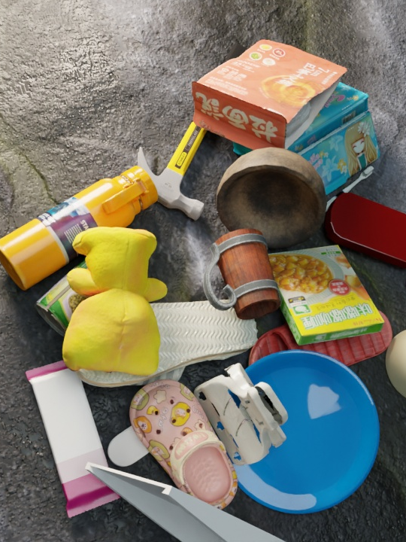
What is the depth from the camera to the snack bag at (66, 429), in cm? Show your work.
Edge pixels: (47, 364), (93, 508)
Physical span across the line of sight ≈ 19.9 cm
Span in pixels = √((93 − 47)² + (508 − 364)²) = 151 px
Focal length ≈ 690 px
Depth = focal length × physical span / span in pixels = 690 × 19.9 / 151 = 90.9 cm
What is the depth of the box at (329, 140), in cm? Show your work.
Edge pixels: (298, 154), (367, 94)
Physical span across the line of sight ≈ 14.8 cm
Span in pixels = √((367 − 298)² + (154 − 94)²) = 91 px
Depth = focal length × physical span / span in pixels = 690 × 14.8 / 91 = 112.2 cm
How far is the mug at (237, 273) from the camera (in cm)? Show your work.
Edge pixels: (242, 228), (242, 319)
Physical span across the line of sight ≈ 13.0 cm
Span in pixels = 319 − 228 = 91 px
Depth = focal length × physical span / span in pixels = 690 × 13.0 / 91 = 98.6 cm
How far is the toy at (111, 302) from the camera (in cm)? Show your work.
Edge pixels: (114, 227), (114, 371)
Physical span across the line of sight ≈ 18.4 cm
Span in pixels = 371 − 227 = 144 px
Depth = focal length × physical span / span in pixels = 690 × 18.4 / 144 = 88.2 cm
